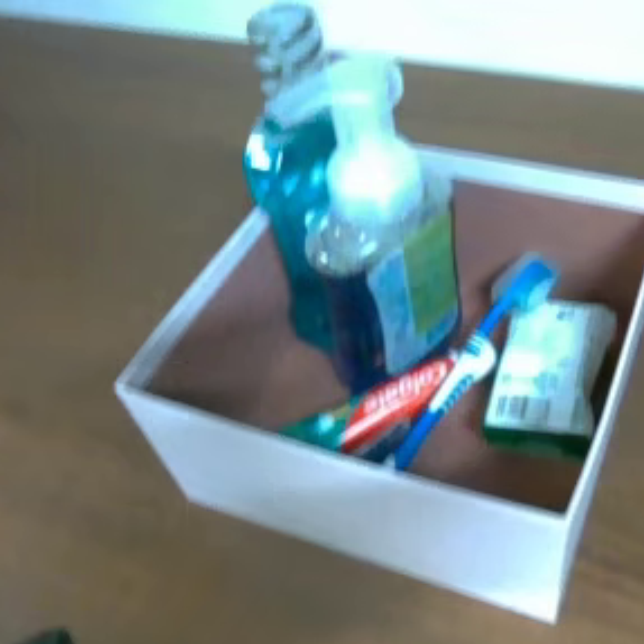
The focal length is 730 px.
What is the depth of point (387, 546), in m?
0.322
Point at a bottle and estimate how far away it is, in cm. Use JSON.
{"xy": [382, 236], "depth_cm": 32.7}
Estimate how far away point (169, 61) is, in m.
0.661
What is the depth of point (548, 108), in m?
0.565
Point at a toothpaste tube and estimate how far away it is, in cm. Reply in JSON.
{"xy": [362, 427], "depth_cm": 37.5}
